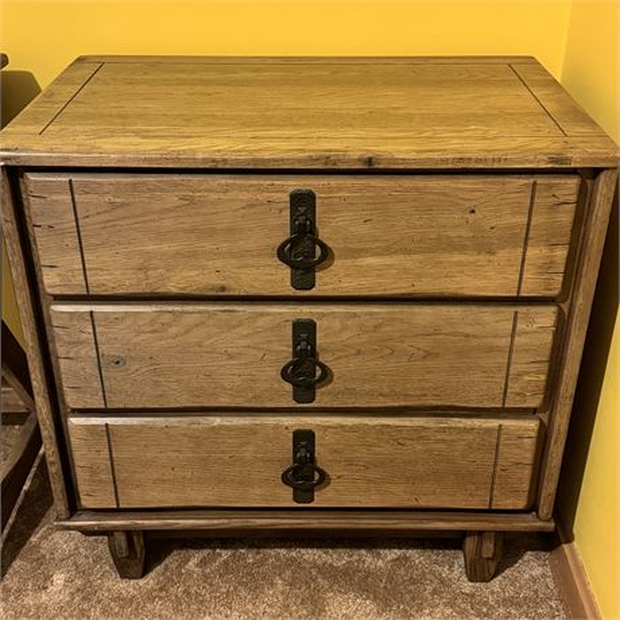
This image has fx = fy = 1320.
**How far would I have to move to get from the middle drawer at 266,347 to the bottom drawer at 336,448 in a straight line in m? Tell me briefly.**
It comes to 0.2m.

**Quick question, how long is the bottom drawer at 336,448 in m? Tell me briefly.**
Estimated 0.7m.

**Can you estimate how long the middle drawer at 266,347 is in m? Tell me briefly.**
I'd guess 0.7m.

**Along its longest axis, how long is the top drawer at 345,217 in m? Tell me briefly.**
Roughly 0.8m at its longest.

